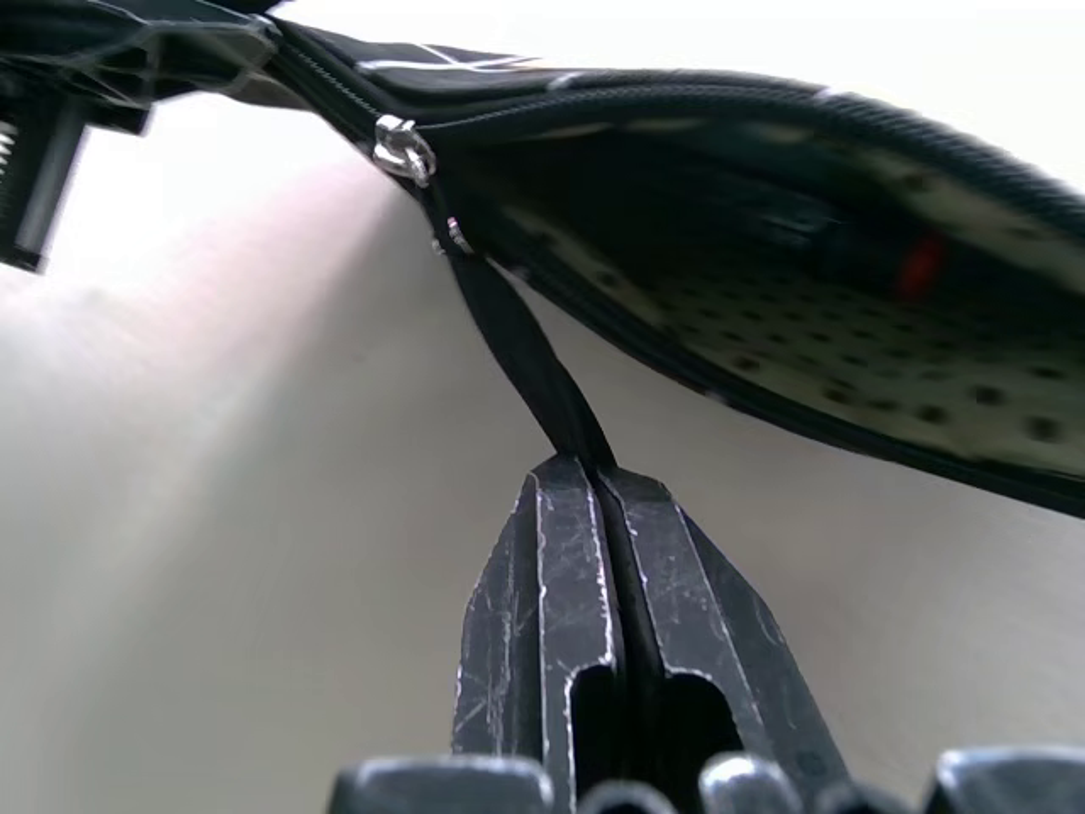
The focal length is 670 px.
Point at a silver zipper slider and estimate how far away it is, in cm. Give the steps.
Position in the image: (400, 153)
Edge pixels: (376, 136), (437, 163)
Apparent size = sqrt((437 - 376)^2 + (163 - 136)^2) = 67 px
Real size: about 1.1 cm
Depth = focal length * real size / apparent size = 670 * 1.1 / 67 = 11.0 cm
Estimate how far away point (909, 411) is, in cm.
10.1
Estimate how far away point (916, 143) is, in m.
0.07
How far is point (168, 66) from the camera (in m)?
0.12
